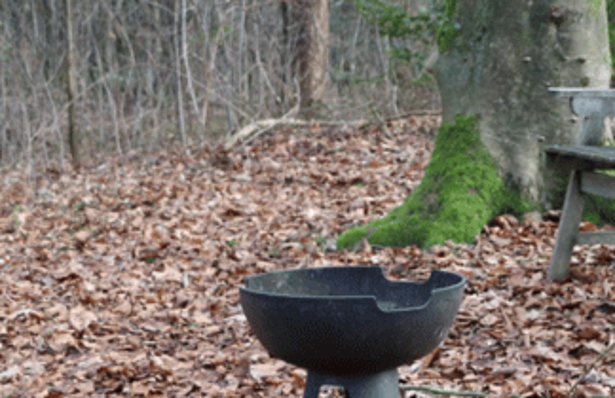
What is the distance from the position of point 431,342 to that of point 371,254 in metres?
2.83

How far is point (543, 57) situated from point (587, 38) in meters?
0.27

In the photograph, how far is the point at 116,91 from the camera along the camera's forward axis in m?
13.0

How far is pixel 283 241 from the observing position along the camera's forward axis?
6930 mm

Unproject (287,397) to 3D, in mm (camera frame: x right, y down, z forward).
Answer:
(-71, 747, 4605)

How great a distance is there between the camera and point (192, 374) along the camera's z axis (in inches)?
198

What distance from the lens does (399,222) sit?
6.44m

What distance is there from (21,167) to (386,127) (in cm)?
320

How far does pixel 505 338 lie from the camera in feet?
16.3

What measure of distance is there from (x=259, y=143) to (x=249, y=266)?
4014 millimetres

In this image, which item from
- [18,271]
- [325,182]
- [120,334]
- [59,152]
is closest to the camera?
[120,334]

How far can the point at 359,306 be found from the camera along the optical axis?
328 centimetres

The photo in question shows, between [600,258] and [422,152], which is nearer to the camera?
[600,258]

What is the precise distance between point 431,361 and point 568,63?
224 cm

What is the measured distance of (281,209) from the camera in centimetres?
782

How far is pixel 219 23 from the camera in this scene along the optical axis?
36.6 feet

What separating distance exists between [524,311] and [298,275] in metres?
1.69

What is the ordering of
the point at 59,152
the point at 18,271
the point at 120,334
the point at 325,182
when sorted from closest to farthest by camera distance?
the point at 120,334, the point at 18,271, the point at 325,182, the point at 59,152

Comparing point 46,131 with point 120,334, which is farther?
point 46,131

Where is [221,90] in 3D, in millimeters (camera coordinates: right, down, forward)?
(-766, -984, 11006)

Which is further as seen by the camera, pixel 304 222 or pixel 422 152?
pixel 422 152

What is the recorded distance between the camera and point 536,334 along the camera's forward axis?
194 inches

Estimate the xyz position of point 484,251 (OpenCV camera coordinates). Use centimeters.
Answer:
(90, 27, 609)
